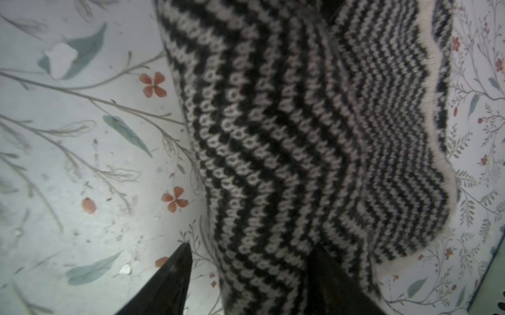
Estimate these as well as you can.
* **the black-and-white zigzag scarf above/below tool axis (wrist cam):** Up by 0.045 meters.
